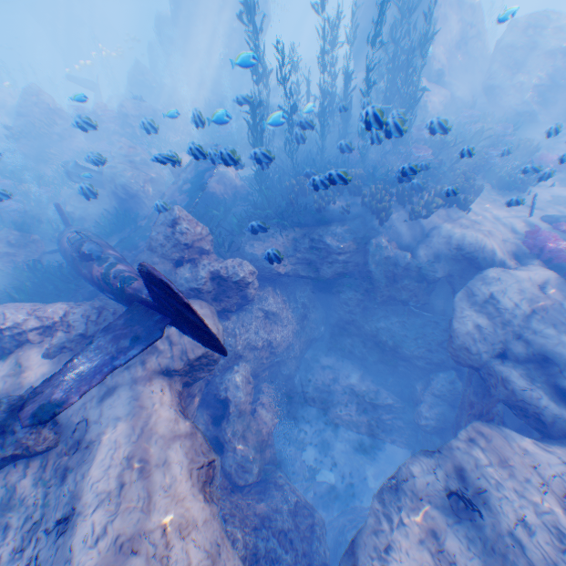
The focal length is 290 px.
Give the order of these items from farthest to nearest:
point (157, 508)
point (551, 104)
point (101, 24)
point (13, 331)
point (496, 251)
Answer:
1. point (101, 24)
2. point (551, 104)
3. point (496, 251)
4. point (13, 331)
5. point (157, 508)

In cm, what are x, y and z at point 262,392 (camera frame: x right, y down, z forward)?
(-75, 392, 1048)

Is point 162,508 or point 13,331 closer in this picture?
point 162,508

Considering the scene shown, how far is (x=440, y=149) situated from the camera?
13.7 meters

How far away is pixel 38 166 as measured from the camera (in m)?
19.0

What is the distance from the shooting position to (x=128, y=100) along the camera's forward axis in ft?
65.7

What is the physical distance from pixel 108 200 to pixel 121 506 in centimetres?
1378

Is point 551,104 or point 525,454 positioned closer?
point 525,454

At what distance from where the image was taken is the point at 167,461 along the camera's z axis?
16.5 feet

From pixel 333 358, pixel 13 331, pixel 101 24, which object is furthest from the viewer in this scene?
pixel 101 24

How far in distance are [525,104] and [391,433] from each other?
19.4m

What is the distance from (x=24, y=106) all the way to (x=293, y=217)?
2035 centimetres

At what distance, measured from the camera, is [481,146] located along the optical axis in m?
14.3

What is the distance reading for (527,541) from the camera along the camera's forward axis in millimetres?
4898

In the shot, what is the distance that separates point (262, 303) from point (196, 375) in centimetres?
401

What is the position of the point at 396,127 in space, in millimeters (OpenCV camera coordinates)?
(2854, -3938, 7344)

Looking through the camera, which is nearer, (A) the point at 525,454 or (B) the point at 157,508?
(B) the point at 157,508

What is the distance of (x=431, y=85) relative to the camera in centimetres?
1829

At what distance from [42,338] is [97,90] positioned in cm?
3239

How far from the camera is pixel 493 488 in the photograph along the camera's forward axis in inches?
210

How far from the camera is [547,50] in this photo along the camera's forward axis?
55.6ft

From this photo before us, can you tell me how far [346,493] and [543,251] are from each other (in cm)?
1533

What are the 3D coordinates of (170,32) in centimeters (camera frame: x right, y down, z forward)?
(-1141, -2550, 2957)
